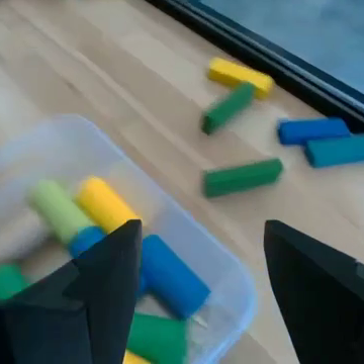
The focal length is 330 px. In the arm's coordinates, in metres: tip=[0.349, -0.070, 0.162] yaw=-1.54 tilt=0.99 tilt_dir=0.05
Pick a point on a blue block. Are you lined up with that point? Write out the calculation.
Blue block: pixel (173, 280)
Where the gripper would land if it went straight down: (198, 338)
Gap right in the image ≈ -0.017 m
Gap up in the image ≈ 0.035 m
Image right, in the arm's axes = (cos(yaw), sin(yaw)) = (cos(-1.54), sin(-1.54)) = (0.031, -1.000)
Image up, in the arm's axes = (-sin(yaw), cos(yaw)) = (1.000, 0.031)
Move = gap right · image right + gap up · image up = -0.017 · (0.031, -1.000) + 0.035 · (1.000, 0.031) = (0.034, 0.018) m
Target = tip + move = (0.349, -0.070) + (0.034, 0.018) = (0.383, -0.052) m
Length of the move = √(0.034² + 0.018²) = 0.038 m
Lined up (within 0.02 m)? 0.038 ≥ 0.02, so no
